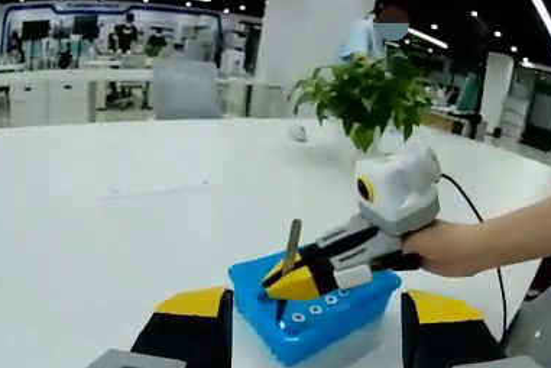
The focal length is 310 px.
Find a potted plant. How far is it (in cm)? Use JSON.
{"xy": [368, 93], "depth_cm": 78.7}
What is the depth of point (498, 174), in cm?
104.6
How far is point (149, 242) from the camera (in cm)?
38.6
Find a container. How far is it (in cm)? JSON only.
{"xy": [347, 325], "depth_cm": 28.3}
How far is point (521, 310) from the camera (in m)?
0.343
